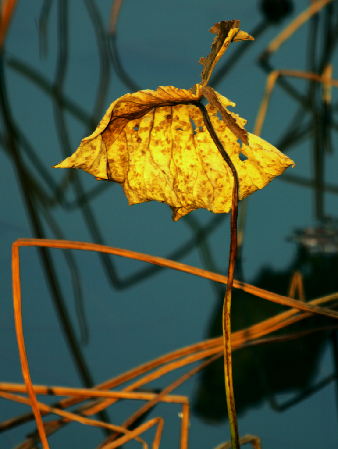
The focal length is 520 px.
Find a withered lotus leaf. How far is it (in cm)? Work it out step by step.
Position in the image: (177, 146)
Endpoints: (54, 166), (293, 162)
Span in the image = √((293 - 54)² + (166 - 162)²) = 239 px
Actual span ≈ 26.0 cm
Distance from the camera = focal length × actual span / span in the image = 520 × 26.0 / 239 = 56.6 cm
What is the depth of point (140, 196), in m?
0.576
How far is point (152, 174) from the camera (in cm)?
56.5
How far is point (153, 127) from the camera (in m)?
0.566
